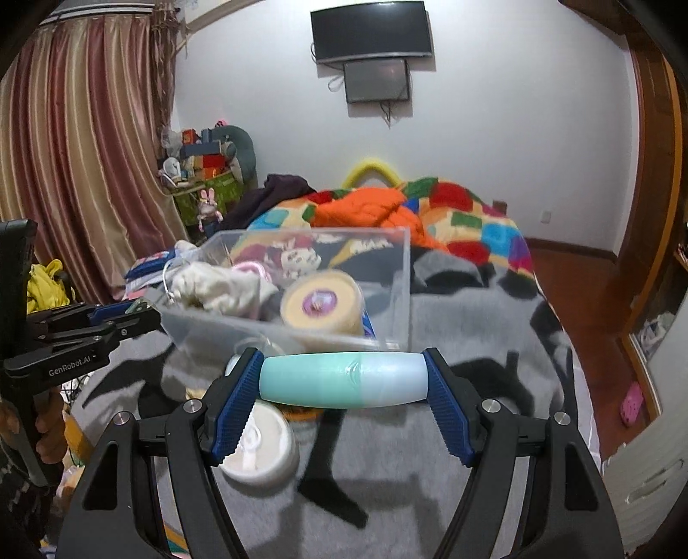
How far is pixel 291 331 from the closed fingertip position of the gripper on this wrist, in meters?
0.062

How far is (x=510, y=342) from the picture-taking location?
0.744 feet

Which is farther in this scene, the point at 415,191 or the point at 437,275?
the point at 415,191

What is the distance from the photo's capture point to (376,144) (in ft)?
5.133

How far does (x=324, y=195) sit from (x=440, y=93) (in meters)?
1.088

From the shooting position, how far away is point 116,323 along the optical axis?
0.449ft

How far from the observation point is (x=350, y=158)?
65.74 inches

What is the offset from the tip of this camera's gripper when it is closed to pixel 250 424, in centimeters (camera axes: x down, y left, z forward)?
(6.4, 6.5, 3.7)

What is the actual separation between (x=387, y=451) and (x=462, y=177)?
5.868ft

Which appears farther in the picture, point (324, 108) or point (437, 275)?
point (324, 108)

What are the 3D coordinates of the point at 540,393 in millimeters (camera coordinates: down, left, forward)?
(91, -171, 163)

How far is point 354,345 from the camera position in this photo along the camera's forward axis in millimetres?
172

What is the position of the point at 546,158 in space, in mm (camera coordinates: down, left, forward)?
(-864, -1409, 1228)

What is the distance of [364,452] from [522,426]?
0.139m

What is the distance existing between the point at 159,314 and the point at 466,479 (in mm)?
261

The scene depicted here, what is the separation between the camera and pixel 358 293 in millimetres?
205

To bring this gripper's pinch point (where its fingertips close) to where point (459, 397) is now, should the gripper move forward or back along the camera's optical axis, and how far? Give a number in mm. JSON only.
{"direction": "back", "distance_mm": 53}

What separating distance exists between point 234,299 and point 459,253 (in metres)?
0.549

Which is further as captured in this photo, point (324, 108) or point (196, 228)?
point (196, 228)

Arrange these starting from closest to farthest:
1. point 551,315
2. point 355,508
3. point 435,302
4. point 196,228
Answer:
point 355,508 → point 435,302 → point 551,315 → point 196,228

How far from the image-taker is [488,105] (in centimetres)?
118.4

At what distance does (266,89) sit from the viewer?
4.801ft

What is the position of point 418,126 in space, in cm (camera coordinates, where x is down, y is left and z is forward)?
(-100.9, -50.4, 141.8)

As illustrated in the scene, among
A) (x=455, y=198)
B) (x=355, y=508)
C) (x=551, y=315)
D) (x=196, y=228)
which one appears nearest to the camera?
(x=355, y=508)

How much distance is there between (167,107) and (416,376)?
2.537m

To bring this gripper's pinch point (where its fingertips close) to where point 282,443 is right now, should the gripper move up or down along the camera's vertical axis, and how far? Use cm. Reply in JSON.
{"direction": "down", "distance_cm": 7.0}

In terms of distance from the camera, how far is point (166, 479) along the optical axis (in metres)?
0.141
